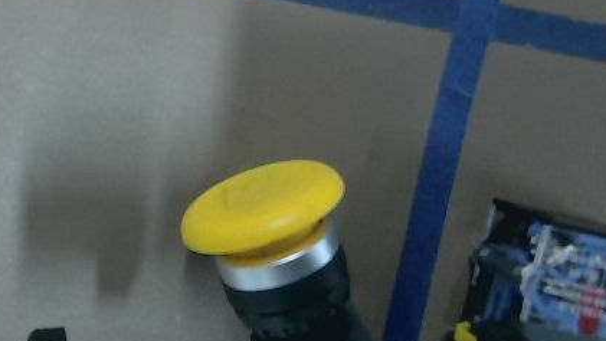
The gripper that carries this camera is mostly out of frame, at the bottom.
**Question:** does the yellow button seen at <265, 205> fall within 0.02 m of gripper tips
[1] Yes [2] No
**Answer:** 2

